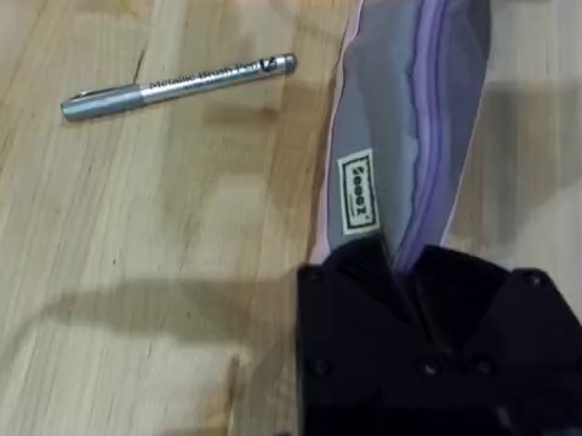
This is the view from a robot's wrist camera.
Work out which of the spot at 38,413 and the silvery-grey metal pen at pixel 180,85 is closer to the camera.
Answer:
That's the spot at 38,413.
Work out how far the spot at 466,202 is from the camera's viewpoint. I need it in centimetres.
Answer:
It's 28.2 centimetres away.
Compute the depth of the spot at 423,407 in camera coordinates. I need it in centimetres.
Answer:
Around 9.8 centimetres.
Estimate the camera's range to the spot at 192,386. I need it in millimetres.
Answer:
The spot at 192,386 sits about 232 millimetres away.
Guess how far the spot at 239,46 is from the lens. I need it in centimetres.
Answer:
Close to 28.8 centimetres.
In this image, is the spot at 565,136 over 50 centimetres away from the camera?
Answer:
No
